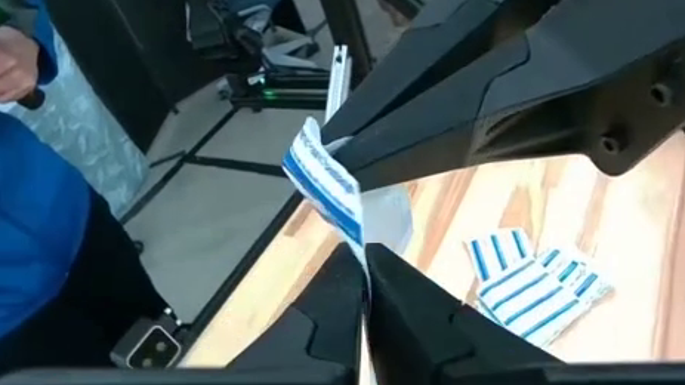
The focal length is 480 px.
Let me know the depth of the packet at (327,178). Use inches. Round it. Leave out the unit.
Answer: 4
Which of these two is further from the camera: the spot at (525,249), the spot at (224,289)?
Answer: spot at (224,289)
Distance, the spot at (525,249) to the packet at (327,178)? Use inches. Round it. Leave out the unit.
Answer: 15
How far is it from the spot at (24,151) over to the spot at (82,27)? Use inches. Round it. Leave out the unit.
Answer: 81
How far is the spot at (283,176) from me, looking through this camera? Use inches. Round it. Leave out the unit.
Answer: 87
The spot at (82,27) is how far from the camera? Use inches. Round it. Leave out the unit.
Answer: 94
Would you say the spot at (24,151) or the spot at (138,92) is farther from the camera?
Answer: spot at (138,92)
